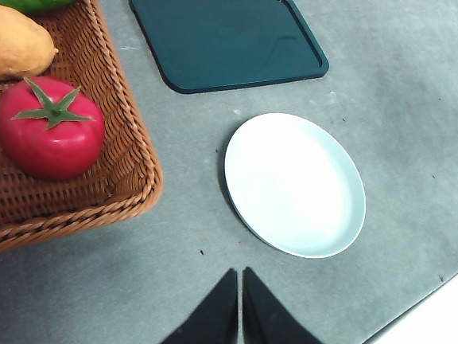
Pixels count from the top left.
For this frame, decide whether the end effector is aligned with the brown woven wicker basket at (130,172) to within 42mm.
(A) No
(B) Yes
=> (A)
how much to move the arm left or right and up or down so it lines up with the orange fruit at (12,44)
(A) 194mm to the left and 80mm down
(B) 194mm to the right and 80mm up
(C) 194mm to the right and 80mm down
(D) 194mm to the left and 80mm up
=> (D)
distance left right from fingers to the glossy red round tomato at (51,128)?
(A) 142mm to the right
(B) 142mm to the left
=> (B)
how far r the fingers from the pale round plate at (293,185)
(A) 160mm
(B) 323mm
=> (B)
Along the approach direction, how far must the gripper still advance to reach the brown woven wicker basket at (130,172)?
(A) 344mm
(B) 995mm
(C) 203mm
(D) 585mm
=> (C)
